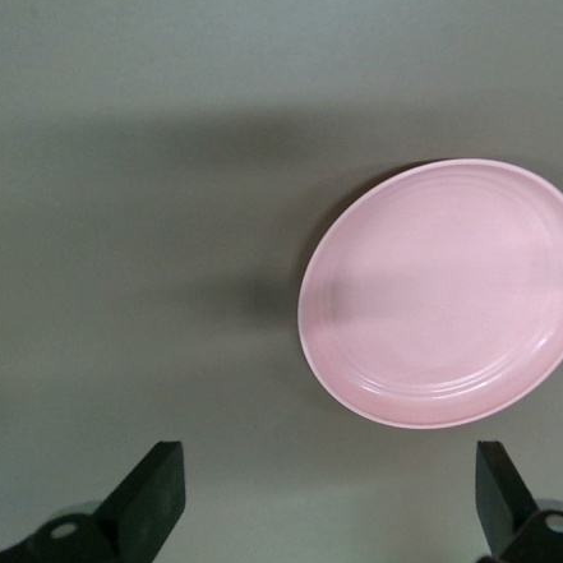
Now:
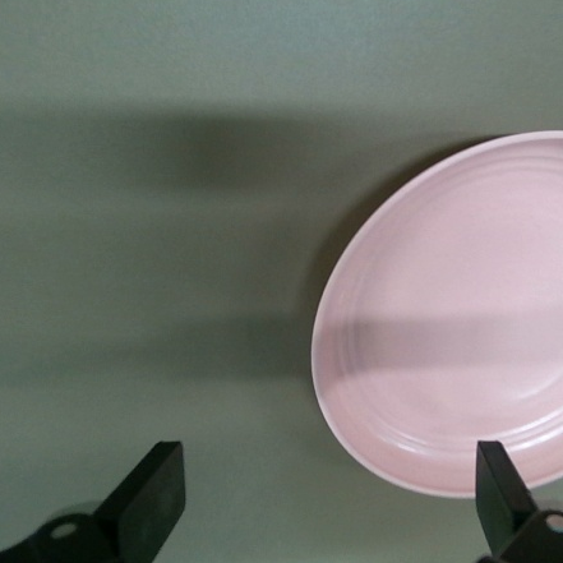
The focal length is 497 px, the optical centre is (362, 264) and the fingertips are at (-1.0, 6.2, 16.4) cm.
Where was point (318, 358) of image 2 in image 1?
[303, 317]
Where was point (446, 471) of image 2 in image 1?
[409, 410]
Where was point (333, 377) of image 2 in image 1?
[315, 333]
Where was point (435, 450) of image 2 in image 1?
[401, 394]
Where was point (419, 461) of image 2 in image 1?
[388, 402]
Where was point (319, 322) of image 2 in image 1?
[300, 290]
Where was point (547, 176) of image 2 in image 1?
[468, 190]
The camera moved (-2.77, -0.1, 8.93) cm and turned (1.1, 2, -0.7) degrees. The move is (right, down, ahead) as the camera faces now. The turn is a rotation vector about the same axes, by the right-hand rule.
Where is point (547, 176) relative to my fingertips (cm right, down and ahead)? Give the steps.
Match in image 1: (468, 190)
Lens distortion: small
Corrected for the turn = (468, 190) rotated by (-1.1, -2, 0.7) degrees = (451, 201)
Shift in x = 451 - 547 = -96 px
Pixels from centre = 451 - 362 = 89 px
Depth = (focal length · move right - pixels from centre · move ahead) / shift = (497 · (-2.77) - 89 · 8.93) / (-96) = (-1376.69 - 794.77) / (-96) = -2171.46 / (-96) = 22.6 cm
Right of the camera = (x - centre x) · depth / focal length = (547 - 362) · 22.6 / 497 = 8.4 cm
Down from the camera = (y - centre y) · depth / focal length = (176 - 264) · 22.6 / 497 = -4.0 cm
From the fingertips = (right, down, depth) - fingertips = (8.4, -4.0, 22.6) - (-1.0, 6.2, 16.4) = (9.4, -10.2, 6.2) cm
Between the fingers? no
